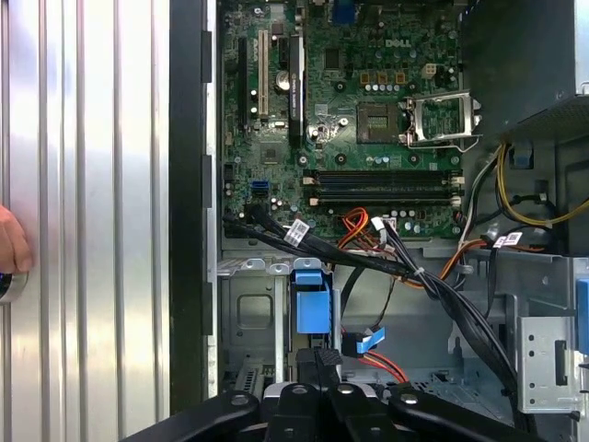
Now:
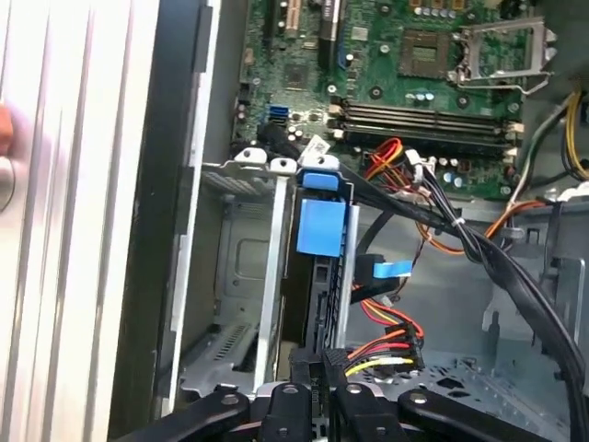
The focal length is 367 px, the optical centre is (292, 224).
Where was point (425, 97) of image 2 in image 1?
[382, 159]
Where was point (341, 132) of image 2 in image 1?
[316, 200]
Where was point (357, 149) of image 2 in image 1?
[330, 211]
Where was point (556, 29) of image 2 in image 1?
[480, 96]
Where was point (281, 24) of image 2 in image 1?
[253, 110]
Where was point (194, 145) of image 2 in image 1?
[209, 265]
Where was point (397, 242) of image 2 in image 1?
[372, 280]
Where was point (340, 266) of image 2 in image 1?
[330, 338]
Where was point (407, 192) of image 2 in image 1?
[375, 252]
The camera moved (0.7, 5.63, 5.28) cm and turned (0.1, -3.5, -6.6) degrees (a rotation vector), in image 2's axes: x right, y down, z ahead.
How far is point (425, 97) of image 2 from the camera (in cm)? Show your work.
In image 1: (382, 159)
Lens distortion: small
Corrected for the turn = (382, 159) rotated by (-0.1, 3.5, 6.6) degrees = (413, 171)
Parallax in y = 171 - 97 = 74 px
Pixels from centre = 171 - 224 = -53 px
Depth = (focal length × move down - pixels from centre × move ahead) / parallax = (367 × 5.63 - (-53) × 5.28) / 74 = (2066.21 - (-279.84)) / 74 = 2346.05 / 74 = 31.7 cm
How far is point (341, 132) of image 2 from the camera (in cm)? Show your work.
In image 1: (316, 200)
Lens distortion: small
Corrected for the turn = (316, 200) rotated by (-0.1, 3.5, 6.6) degrees = (341, 205)
Parallax in y = 205 - 132 = 73 px
Pixels from centre = 205 - 224 = -19 px
Depth = (focal length × move down - pixels from centre × move ahead) / parallax = (367 × 5.63 - (-19) × 5.28) / 73 = (2066.21 - (-100.32)) / 73 = 2166.53 / 73 = 29.7 cm
